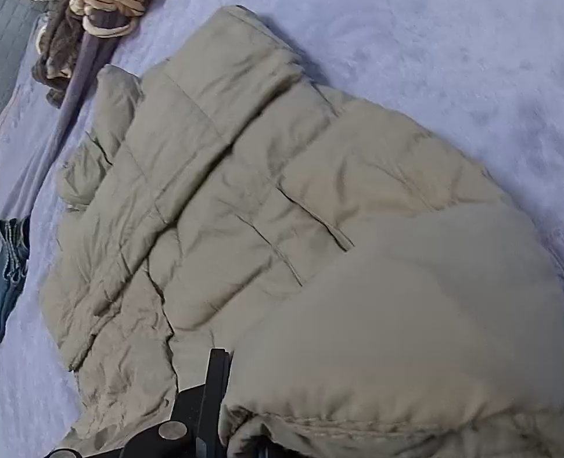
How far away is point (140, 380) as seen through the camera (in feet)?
1.037

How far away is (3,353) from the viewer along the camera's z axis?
77.1cm

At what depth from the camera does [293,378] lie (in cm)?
6.9

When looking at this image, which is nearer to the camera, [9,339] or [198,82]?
[198,82]

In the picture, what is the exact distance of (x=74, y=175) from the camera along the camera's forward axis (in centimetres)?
46.5

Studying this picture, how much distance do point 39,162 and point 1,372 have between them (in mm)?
666

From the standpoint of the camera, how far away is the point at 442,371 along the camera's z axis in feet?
0.197

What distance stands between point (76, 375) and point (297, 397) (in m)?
0.533

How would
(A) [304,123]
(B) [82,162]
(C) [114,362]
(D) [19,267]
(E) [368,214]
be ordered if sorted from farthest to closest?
(D) [19,267] → (B) [82,162] → (C) [114,362] → (A) [304,123] → (E) [368,214]

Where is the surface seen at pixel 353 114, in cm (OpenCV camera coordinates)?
(5.0, -7.9, 23.5)

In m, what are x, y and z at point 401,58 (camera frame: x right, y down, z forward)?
(0.098, -0.137, 0.251)

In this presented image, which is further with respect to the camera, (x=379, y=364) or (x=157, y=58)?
(x=157, y=58)

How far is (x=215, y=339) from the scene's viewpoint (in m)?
0.277

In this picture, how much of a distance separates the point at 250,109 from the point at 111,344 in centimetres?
31.7

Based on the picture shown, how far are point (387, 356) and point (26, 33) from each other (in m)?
1.857

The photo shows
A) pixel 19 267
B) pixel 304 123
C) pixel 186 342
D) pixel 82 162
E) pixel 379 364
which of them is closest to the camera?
pixel 379 364

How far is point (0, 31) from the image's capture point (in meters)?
1.080

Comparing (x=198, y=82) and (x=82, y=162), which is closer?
(x=198, y=82)

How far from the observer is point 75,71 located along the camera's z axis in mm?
590

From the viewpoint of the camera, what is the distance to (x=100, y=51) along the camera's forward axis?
621mm

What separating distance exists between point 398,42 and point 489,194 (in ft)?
0.515

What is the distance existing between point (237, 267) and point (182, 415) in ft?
0.639

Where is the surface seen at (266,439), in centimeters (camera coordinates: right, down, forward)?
(-0.2, 4.7, 7.1)
